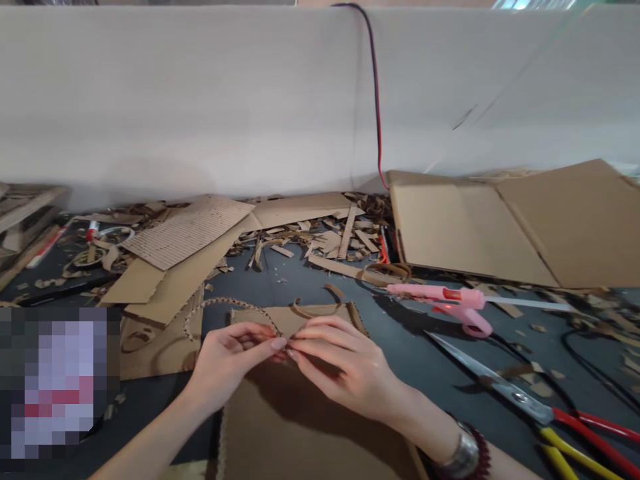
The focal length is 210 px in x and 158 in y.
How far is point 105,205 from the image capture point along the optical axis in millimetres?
426

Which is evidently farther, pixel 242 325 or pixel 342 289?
pixel 342 289

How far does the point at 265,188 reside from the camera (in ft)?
1.73

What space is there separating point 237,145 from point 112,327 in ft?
1.46

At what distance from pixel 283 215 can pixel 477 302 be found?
0.36 metres

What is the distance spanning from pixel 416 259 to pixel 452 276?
85 millimetres

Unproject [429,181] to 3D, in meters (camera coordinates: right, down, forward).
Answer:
(0.245, -0.182, 0.572)

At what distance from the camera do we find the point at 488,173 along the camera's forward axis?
0.69m

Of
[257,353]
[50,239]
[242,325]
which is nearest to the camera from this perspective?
[257,353]

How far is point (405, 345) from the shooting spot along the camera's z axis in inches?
12.48

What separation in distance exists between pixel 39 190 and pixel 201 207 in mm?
317

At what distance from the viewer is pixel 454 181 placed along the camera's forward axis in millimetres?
608

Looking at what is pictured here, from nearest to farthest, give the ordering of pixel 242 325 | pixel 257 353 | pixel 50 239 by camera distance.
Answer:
pixel 257 353, pixel 242 325, pixel 50 239

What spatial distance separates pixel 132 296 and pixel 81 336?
76 mm

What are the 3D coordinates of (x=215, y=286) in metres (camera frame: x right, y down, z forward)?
(-0.179, 0.107, 0.332)

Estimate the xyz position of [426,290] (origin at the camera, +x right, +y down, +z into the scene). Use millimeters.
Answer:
(136, 90, 327)

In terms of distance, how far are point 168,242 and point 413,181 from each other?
572 millimetres

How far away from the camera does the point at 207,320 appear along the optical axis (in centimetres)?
28.6

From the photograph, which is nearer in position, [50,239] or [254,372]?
[254,372]

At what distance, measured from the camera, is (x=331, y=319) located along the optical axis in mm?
227

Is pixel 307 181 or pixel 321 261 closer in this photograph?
pixel 321 261

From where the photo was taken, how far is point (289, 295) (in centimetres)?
34.1

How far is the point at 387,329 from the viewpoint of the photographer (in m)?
0.33
